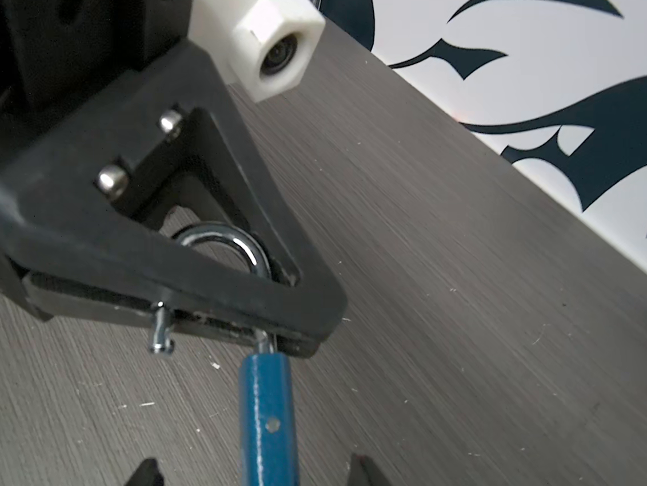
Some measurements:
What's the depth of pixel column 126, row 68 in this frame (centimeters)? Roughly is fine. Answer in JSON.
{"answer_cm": 9}
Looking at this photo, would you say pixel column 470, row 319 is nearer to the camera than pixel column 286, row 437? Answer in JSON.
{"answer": false}
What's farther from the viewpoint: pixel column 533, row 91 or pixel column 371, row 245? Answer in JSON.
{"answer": "pixel column 533, row 91"}
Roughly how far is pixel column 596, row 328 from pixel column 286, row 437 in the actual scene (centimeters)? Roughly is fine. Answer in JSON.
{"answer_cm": 43}
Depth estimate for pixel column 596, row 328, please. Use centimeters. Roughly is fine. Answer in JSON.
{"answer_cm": 42}
